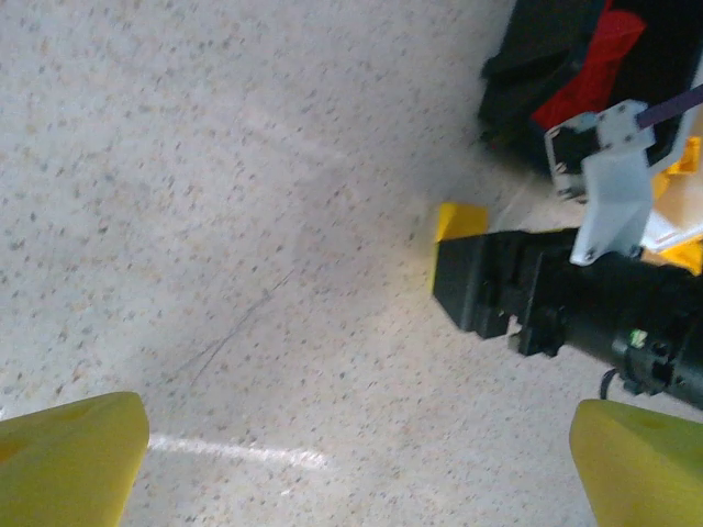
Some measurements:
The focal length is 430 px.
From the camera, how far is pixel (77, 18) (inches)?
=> Approx. 7.6 inches
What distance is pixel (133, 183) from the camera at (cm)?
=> Approx. 21.3 centimetres
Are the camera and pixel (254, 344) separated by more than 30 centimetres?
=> No
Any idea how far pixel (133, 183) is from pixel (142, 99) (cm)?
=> Approx. 4.2 centimetres
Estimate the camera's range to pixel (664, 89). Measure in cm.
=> Approx. 29.9 centimetres
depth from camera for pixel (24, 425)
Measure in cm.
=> Approx. 7.4 centimetres
